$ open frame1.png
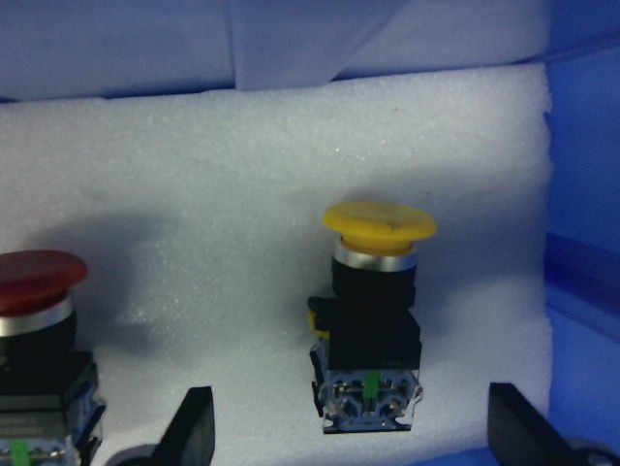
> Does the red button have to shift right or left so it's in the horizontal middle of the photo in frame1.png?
right
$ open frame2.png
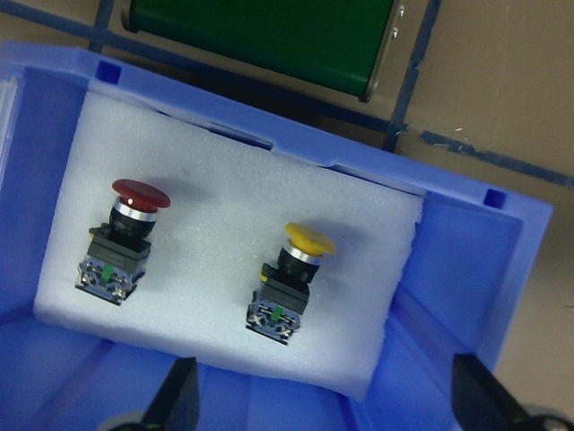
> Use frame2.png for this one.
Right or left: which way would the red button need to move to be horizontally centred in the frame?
right
